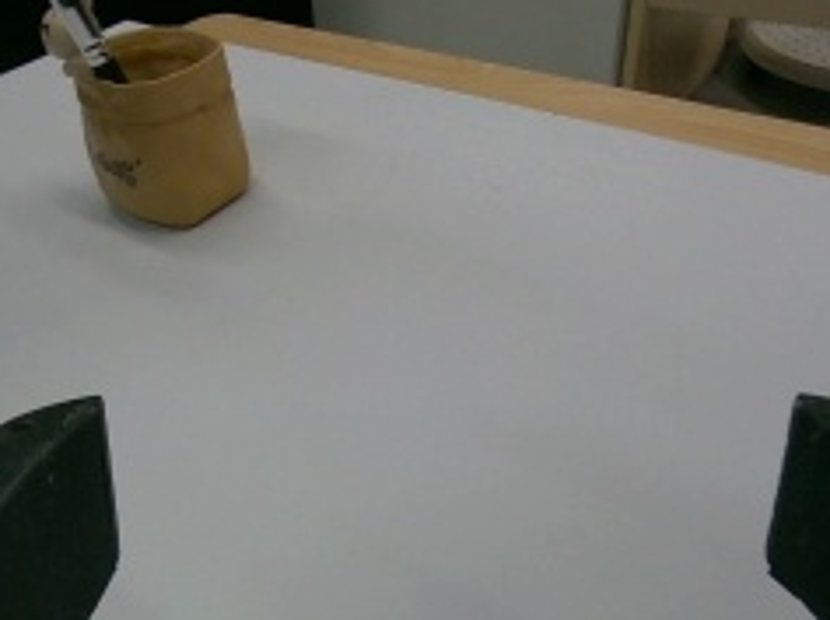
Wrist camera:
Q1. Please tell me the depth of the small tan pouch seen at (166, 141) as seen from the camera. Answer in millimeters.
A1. 363

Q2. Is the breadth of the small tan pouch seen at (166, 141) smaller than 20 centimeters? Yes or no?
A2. yes

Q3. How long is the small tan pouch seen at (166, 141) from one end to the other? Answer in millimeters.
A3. 106

